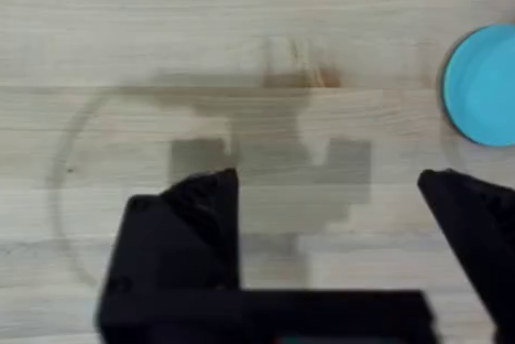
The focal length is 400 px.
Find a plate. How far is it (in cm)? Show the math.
Pixel: (501, 86)
Edges: (498, 24), (498, 146)
Span in the image = 146 - 24 = 122 px
Real span ≈ 11.5 cm
Depth = focal length * real span / span in the image = 400 * 11.5 / 122 = 37.7 cm
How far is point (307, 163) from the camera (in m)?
0.382
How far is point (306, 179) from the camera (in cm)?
38.3
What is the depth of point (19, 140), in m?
0.358
